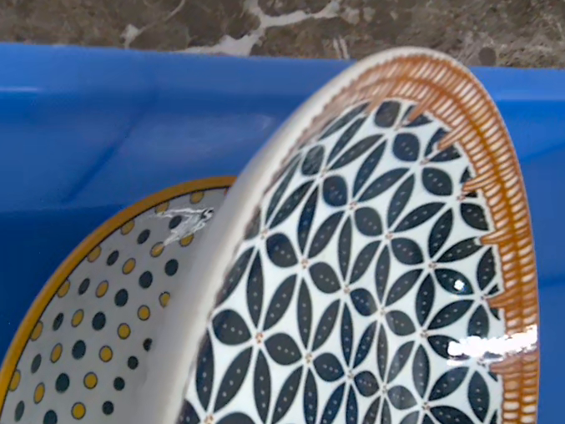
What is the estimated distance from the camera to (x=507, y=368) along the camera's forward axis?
23.6 cm

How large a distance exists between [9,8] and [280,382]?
0.18 m

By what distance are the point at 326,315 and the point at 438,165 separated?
56 mm

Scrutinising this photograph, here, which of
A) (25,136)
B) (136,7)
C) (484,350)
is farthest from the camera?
(136,7)

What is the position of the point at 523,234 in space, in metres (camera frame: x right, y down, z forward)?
(0.078, 0.008, 0.224)

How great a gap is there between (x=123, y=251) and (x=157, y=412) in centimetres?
8.2

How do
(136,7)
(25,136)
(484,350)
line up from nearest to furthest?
(25,136) < (484,350) < (136,7)

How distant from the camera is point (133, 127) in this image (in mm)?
151

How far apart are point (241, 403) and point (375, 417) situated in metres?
0.07

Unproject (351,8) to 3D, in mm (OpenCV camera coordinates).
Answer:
(33, -106, 344)

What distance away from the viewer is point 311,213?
164mm

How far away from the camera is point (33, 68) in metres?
0.12

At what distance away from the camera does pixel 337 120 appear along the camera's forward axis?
144mm

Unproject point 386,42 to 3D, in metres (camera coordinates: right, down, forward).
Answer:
(0.053, -0.090, 0.355)

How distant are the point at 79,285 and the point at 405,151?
0.335 ft

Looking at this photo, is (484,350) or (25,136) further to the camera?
(484,350)

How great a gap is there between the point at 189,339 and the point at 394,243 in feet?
0.41

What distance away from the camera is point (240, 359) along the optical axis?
14.4 cm

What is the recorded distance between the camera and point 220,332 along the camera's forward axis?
0.14 m

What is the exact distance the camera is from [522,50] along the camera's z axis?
0.43 m

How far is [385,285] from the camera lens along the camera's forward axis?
202mm
